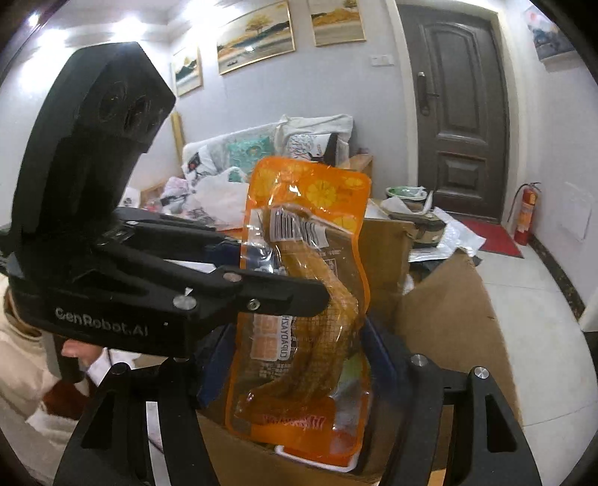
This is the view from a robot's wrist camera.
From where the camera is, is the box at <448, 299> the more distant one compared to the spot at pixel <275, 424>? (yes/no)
Yes.

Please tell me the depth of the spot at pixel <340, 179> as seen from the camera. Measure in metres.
Roughly 0.138 m.

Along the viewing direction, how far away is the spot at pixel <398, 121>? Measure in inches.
Maybe 53.6 in.

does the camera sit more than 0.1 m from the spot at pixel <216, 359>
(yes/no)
No.

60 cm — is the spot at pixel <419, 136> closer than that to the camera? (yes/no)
No.

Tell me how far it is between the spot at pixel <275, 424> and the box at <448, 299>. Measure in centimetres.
That's roughly 13.5 cm.

